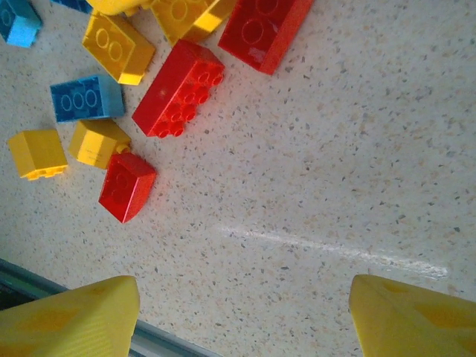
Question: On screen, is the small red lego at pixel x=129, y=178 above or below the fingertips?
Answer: above

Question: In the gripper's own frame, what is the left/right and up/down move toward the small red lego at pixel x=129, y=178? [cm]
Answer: 8.6 cm to the left, then 2.5 cm down

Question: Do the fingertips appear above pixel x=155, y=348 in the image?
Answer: yes

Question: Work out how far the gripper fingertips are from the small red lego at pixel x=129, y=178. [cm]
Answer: 16.0 cm

